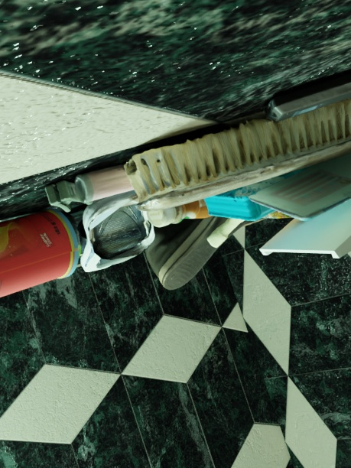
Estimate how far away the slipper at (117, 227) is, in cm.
93.3
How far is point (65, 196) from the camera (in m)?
0.660
